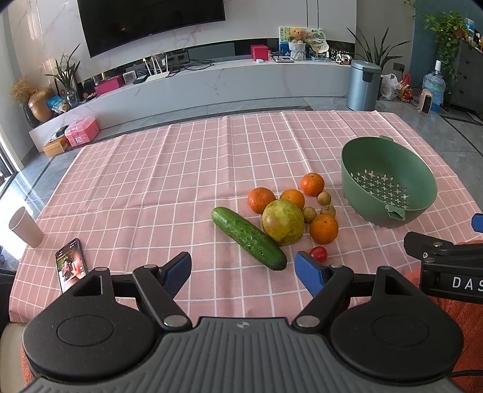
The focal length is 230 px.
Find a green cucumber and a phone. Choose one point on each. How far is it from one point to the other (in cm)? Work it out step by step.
Green cucumber: at (240, 229), depth ≈ 32.9 cm
Phone: at (69, 258), depth ≈ 33.6 cm
Difference in the image plane ≈ 34.4 cm
Depth difference = 33.6 - 32.9 = 0.7 cm
Distance = √(difference in the image plane² + depth difference²) = √(34.4² + 0.7²) = 34.4 cm
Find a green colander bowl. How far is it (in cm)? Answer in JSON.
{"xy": [388, 184], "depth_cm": 41.1}
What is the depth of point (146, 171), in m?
0.509
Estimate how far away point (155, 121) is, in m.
1.647
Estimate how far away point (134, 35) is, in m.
1.321
